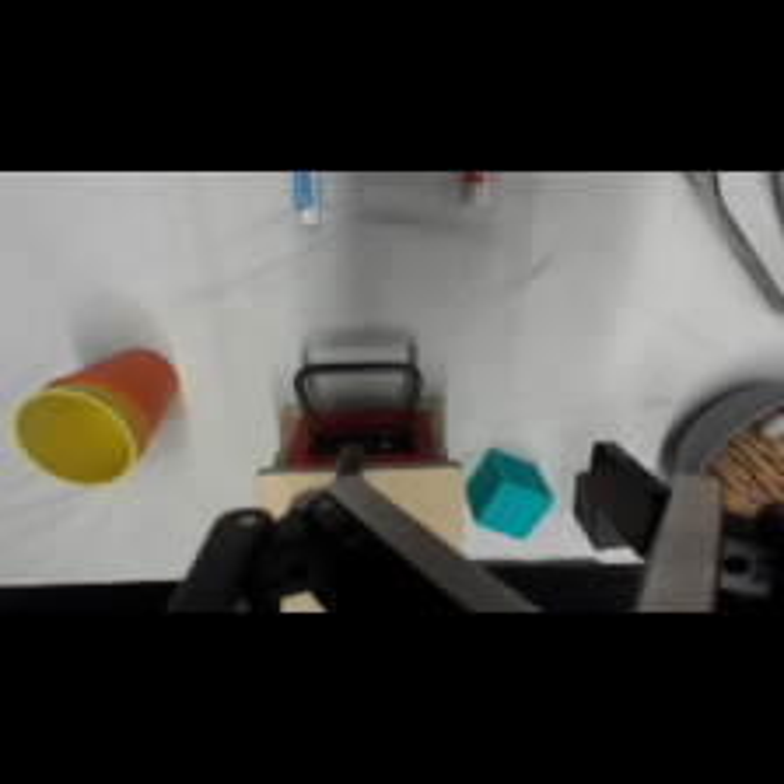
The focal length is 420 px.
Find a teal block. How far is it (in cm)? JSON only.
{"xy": [509, 495], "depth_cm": 40.3}
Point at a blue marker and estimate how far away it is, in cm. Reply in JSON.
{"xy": [309, 208], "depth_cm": 31.8}
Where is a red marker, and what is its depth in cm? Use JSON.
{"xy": [481, 194], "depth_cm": 31.8}
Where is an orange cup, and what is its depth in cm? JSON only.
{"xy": [145, 383], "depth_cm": 33.4}
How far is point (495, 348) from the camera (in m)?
0.390
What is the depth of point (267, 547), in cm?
9.9
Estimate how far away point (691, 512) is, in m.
0.094
